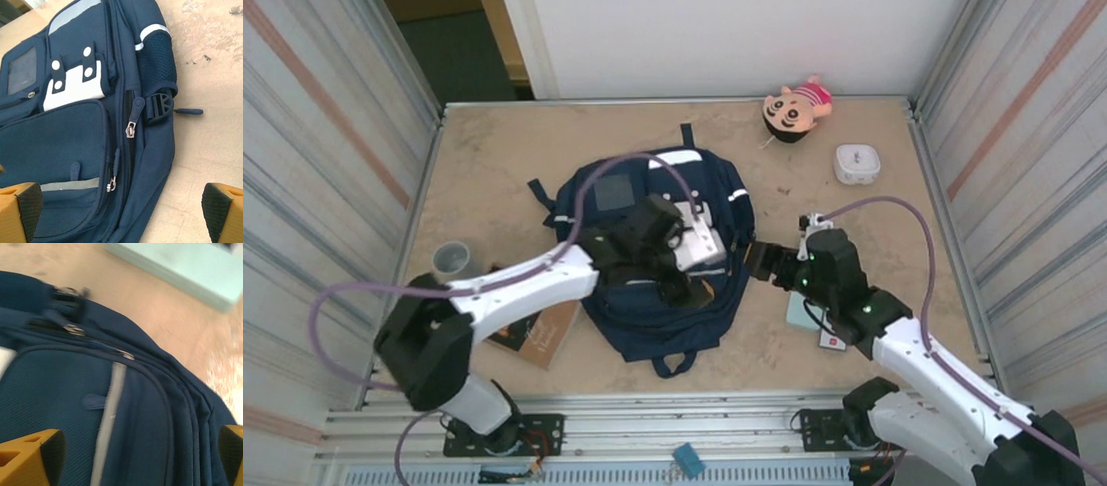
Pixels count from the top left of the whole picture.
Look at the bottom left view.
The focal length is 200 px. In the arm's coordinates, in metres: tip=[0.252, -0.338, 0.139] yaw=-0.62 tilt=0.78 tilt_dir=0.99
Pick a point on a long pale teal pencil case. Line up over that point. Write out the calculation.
Long pale teal pencil case: pixel (191, 271)
Spot straight below the gripper: (146, 435)
Error right in the picture: about 0.055 m
Error up in the picture: about 0.184 m
Picture right, in the arm's axes = (cos(yaw), sin(yaw)) = (cos(-0.62), sin(-0.62)) = (0.814, -0.581)
Picture up, in the arm's axes = (-sin(yaw), cos(yaw)) = (0.581, 0.814)
Move = error right * picture right + error up * picture up = 0.055 * (0.814, -0.581) + 0.184 * (0.581, 0.814) = (0.152, 0.118) m
Goal = tip + move = (0.252, -0.338) + (0.152, 0.118) = (0.404, -0.220) m
Distance to move = sqrt(0.152^2 + 0.118^2) = 0.192 m
Lined up to begin with (within 0.02 m)? 0.192 >= 0.02, so no
